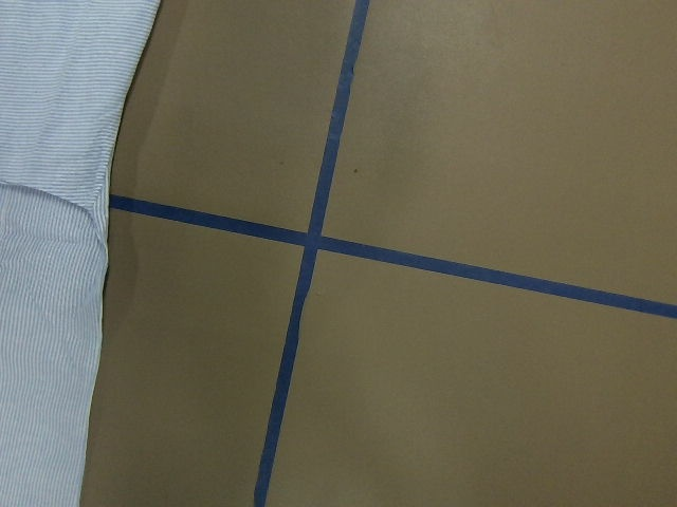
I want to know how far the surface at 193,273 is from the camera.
35.9 cm
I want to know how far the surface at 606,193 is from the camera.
36.9 cm
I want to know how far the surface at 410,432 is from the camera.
36.8 cm
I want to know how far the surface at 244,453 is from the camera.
36.3 cm
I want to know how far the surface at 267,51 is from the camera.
35.8 cm
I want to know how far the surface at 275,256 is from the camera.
36.1 cm
